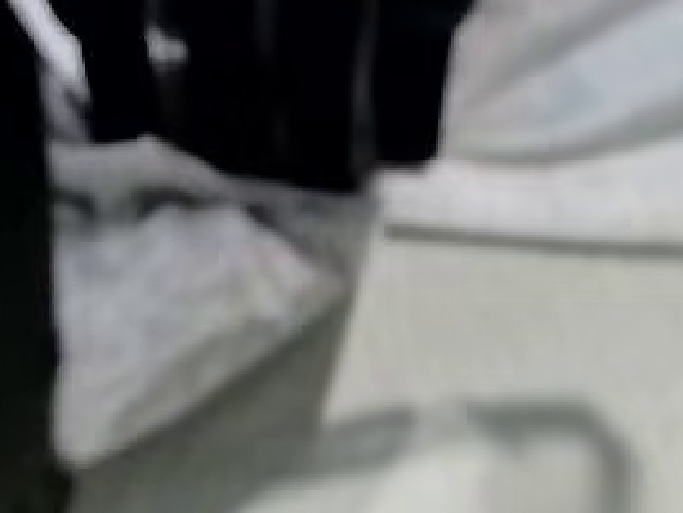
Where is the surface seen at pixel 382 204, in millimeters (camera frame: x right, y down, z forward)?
(7, -9, 134)

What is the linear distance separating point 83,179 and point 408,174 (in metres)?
0.054

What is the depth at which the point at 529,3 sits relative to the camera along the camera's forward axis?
147 mm

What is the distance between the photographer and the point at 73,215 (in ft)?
0.399

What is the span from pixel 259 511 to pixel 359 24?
0.070m

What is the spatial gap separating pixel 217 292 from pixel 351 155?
35 millimetres

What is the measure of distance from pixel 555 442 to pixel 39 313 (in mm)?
79

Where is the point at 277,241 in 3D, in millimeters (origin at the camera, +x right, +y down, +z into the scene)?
(-12, -3, 142)

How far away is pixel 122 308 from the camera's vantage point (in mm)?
112

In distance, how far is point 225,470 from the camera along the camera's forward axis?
0.388ft

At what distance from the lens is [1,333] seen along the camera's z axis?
3.08 inches

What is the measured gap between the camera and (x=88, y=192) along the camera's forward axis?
0.124m

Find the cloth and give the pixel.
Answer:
(173, 277)

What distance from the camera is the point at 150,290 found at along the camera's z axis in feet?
0.372

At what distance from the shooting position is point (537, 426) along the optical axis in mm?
126
